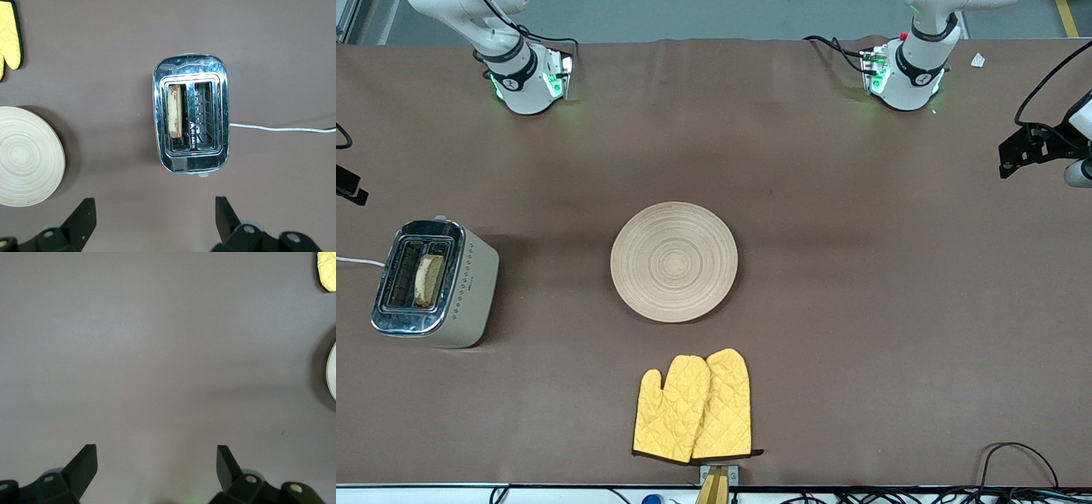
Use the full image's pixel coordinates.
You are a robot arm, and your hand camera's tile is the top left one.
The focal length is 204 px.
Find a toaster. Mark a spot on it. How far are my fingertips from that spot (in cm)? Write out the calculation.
Where the fingertips would meet: pixel (155, 201), depth: about 16.4 cm
Toaster: pixel (190, 126), depth: about 41.9 cm
Ahead = object depth - fingertip depth = 41.9 - 16.4 = 25.5 cm
Right of the fingertips: about 5.4 cm
Down from the fingertips: about -6.1 cm
Total distance = sqrt(ahead^2 + right^2 + down^2) = sqrt(25.5^2 + 5.4^2 + (-6.1)^2) = 26.8 cm
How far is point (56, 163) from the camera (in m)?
0.591
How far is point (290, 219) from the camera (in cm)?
64.8
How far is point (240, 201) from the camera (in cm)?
64.0
